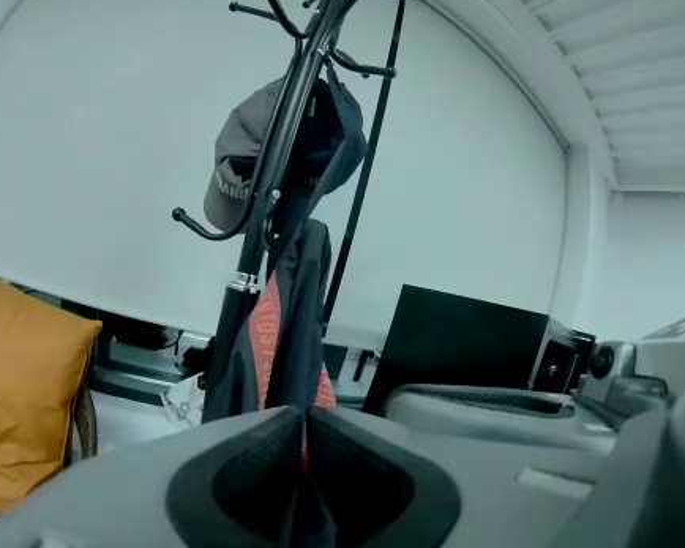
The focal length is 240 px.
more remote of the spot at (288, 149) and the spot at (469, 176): spot at (469, 176)
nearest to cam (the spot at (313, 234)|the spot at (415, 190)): spot at (313, 234)
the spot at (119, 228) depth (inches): 19.2
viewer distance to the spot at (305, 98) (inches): 11.7
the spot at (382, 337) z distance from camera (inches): 33.9
